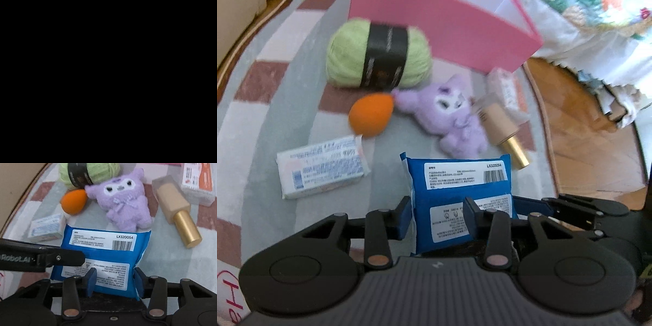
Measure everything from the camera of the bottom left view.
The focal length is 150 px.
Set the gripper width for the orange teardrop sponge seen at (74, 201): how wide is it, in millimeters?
49 millimeters.
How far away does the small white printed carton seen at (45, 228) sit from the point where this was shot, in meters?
0.239 meters.
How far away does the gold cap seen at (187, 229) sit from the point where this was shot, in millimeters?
161 millimeters.
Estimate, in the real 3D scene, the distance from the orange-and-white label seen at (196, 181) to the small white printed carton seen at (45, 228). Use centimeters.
25.9 centimeters.
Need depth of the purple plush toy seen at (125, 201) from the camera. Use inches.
7.6 inches.
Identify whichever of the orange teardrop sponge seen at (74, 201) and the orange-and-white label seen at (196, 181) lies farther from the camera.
The orange teardrop sponge.
